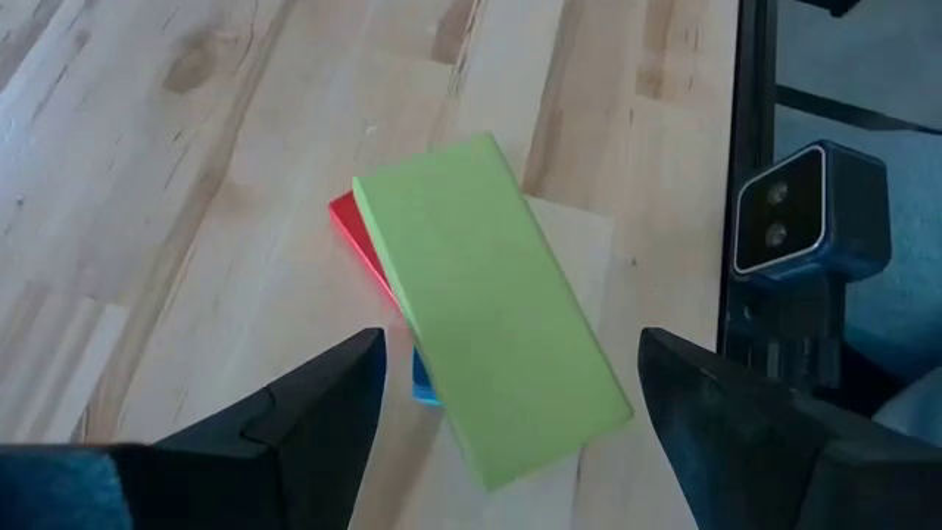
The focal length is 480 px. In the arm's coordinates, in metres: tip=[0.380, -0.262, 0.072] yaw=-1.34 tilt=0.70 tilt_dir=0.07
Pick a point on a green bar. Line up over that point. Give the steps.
Green bar: pixel (490, 306)
Spot straight below the gripper: (518, 352)
Gap right in the image: about -0.010 m
Gap up in the image: about 0.003 m
Image right, in the arm's axes = (cos(yaw), sin(yaw)) = (cos(-1.34), sin(-1.34)) = (0.229, -0.973)
Image up, in the arm's axes = (-sin(yaw), cos(yaw)) = (0.973, 0.229)
Move = gap right * image right + gap up * image up = -0.010 * (0.229, -0.973) + 0.003 * (0.973, 0.229) = (0.001, 0.010) m
Target = tip + move = (0.380, -0.262) + (0.001, 0.010) = (0.381, -0.252) m
Length of the move = sqrt(0.001^2 + 0.010^2) = 0.010 m
Already lined up (within 0.02 m)? 0.010 < 0.02, so yes
